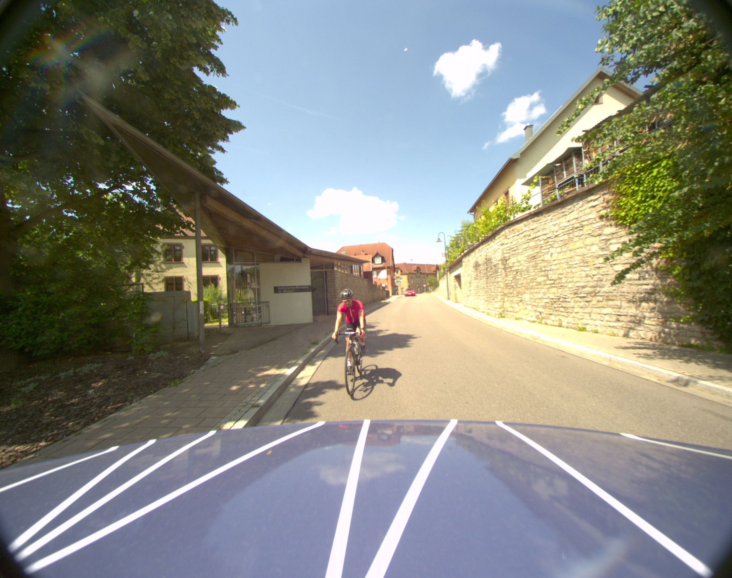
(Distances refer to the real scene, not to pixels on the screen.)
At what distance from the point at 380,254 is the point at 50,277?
47038mm

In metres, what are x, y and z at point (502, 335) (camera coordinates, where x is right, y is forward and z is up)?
(4.49, 8.54, -1.47)

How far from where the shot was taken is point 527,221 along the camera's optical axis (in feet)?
31.0

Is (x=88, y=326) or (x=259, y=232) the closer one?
(x=88, y=326)

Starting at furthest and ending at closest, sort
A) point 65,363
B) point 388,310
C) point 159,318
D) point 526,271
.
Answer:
point 388,310
point 526,271
point 159,318
point 65,363

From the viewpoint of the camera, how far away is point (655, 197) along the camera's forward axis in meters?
5.54

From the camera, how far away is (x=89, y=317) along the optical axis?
18.9 ft

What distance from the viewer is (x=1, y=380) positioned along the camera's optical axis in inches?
204

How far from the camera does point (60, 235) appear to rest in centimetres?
835

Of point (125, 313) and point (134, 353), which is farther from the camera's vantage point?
point (134, 353)

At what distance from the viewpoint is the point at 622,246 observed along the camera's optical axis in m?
6.37

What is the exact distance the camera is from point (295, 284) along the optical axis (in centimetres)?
1230

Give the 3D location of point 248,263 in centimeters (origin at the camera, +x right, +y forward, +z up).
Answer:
(-549, 1185, 132)

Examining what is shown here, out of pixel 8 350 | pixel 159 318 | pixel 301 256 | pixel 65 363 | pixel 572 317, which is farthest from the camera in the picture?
pixel 301 256

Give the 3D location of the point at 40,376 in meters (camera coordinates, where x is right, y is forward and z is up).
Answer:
(-6.52, 5.13, -1.69)

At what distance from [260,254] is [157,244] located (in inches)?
164

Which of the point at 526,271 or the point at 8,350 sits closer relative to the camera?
the point at 8,350

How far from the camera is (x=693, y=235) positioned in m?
3.75

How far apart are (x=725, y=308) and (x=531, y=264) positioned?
517cm

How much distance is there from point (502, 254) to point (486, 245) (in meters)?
2.63

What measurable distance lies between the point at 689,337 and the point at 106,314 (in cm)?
1284

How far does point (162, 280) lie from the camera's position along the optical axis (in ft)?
81.4

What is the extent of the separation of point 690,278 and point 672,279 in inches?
13.0
